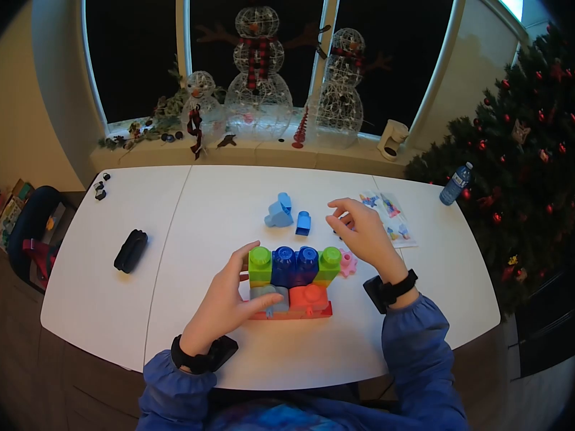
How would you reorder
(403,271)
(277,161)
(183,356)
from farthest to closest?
(277,161)
(403,271)
(183,356)

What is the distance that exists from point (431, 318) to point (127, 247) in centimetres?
61.5

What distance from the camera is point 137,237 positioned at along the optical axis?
1.412 ft

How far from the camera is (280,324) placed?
0.39m

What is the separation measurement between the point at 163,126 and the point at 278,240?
1370mm

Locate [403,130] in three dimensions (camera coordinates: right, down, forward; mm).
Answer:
(795, -587, 1290)

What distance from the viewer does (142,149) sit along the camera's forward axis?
1.16 meters

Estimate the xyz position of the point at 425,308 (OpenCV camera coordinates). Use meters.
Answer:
(0.217, 0.143, 0.274)

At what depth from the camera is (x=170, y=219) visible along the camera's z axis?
50.7 centimetres

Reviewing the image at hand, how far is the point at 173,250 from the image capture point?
1.507 feet

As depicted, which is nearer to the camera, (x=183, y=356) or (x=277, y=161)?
(x=183, y=356)

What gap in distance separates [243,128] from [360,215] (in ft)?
3.84

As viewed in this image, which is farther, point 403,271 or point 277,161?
point 277,161

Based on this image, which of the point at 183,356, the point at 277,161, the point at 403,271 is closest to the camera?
the point at 183,356

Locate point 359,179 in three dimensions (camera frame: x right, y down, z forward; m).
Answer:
(0.224, -0.111, 0.658)

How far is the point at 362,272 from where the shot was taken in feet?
1.56

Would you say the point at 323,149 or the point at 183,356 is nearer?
the point at 183,356

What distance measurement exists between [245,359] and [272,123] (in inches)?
49.43

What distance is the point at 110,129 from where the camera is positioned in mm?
1253

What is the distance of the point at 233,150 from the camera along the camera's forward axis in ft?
4.24

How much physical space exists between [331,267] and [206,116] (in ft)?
4.18

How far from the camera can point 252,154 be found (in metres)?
1.30

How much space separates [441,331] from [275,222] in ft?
1.35
